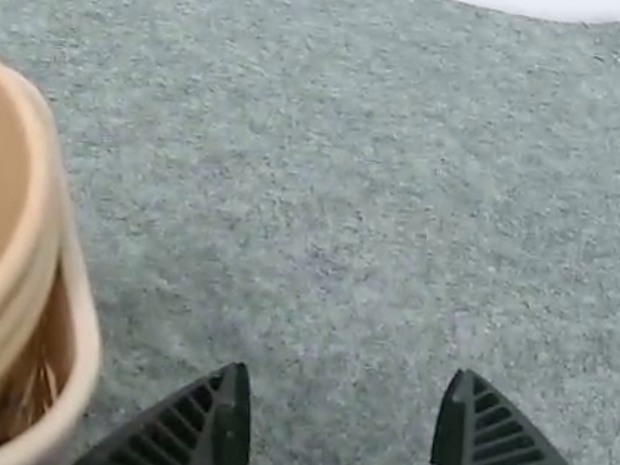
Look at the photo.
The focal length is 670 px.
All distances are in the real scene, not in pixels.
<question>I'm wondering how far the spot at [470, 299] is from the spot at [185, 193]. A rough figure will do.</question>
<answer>122 mm.</answer>
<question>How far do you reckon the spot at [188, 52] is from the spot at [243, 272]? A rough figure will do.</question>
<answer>137 mm.</answer>
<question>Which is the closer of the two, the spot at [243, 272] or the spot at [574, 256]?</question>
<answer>The spot at [243, 272].</answer>
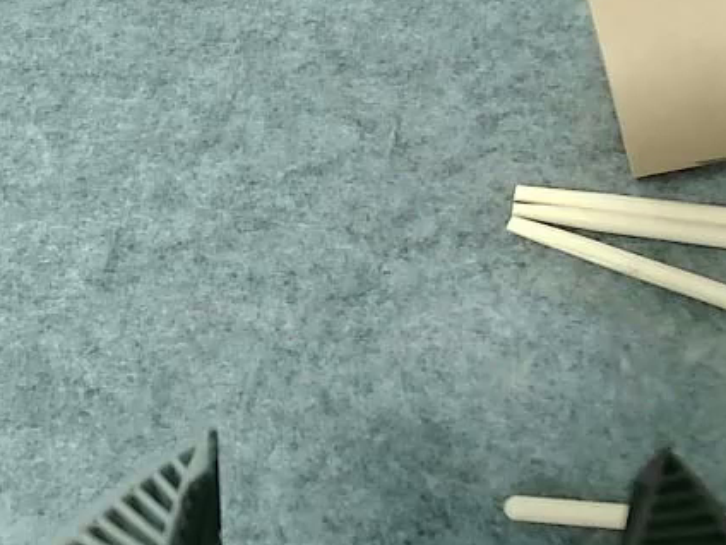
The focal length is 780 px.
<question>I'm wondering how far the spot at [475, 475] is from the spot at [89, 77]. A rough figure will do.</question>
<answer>147 mm.</answer>
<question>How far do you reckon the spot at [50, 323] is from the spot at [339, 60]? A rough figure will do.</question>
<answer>103 mm.</answer>
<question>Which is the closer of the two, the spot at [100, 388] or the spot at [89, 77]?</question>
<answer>The spot at [100, 388].</answer>
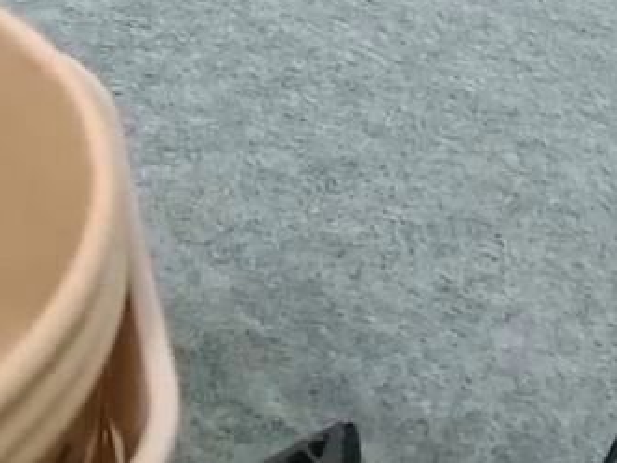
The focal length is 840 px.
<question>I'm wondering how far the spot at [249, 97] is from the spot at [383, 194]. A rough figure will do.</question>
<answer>63 mm.</answer>
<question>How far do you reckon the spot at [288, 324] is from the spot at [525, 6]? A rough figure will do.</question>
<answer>210 mm.</answer>
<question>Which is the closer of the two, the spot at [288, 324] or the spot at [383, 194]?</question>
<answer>The spot at [288, 324].</answer>
